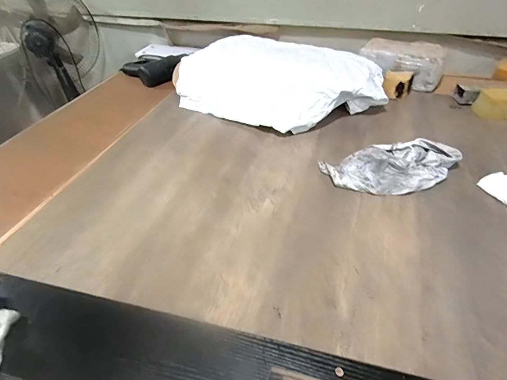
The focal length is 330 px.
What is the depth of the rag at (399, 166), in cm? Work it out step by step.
Edges: (320, 171), (460, 151)
Actual size: about 29.1 cm
Size in the image = sqrt((460 - 320)^2 + (171 - 151)^2) = 141 px
Depth = focal length * actual size / size in the image = 330 * 29.1 / 141 = 68.1 cm
